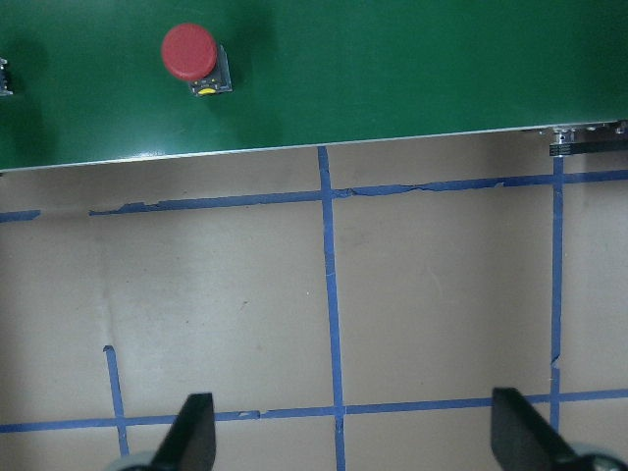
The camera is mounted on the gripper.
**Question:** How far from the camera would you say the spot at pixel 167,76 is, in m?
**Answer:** 0.389 m.

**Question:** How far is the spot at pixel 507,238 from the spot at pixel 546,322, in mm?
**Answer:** 103 mm.

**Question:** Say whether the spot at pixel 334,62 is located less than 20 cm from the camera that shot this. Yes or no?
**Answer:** No.

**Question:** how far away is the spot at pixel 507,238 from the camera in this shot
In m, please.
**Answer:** 0.479 m.

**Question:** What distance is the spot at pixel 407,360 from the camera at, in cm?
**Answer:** 50.1 cm.

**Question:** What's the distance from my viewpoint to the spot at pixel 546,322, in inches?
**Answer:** 19.4 in.

